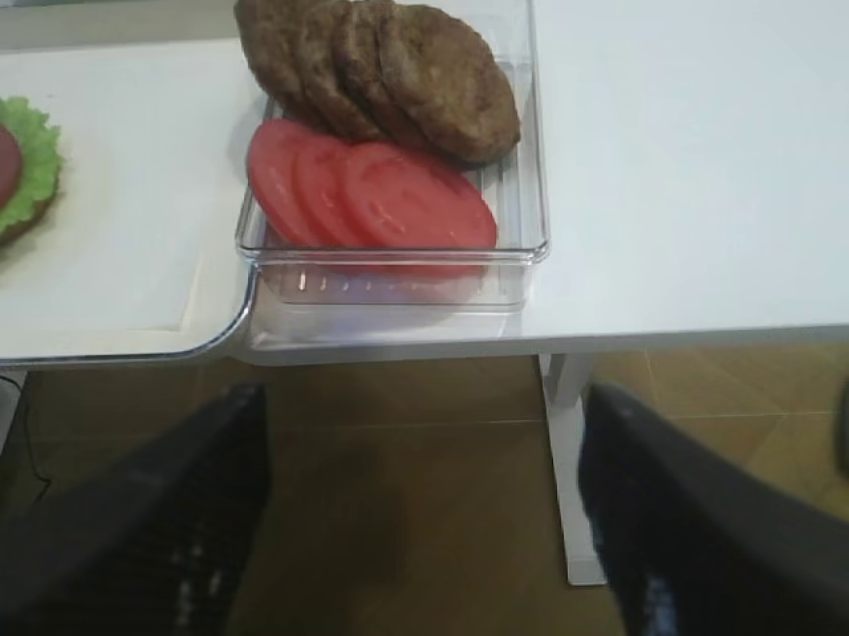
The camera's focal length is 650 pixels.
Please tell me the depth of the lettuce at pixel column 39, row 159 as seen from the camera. It's about 342 millimetres away.
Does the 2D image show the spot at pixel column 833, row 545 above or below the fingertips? In the 2D image, the spot at pixel column 833, row 545 is below the fingertips.
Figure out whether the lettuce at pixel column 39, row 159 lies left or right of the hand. From what I can see, left.
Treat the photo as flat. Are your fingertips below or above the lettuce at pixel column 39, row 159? The fingertips appear below the lettuce at pixel column 39, row 159 in the photo.
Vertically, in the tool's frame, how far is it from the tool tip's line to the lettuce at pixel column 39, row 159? That's 10 millimetres up, gripper frame.
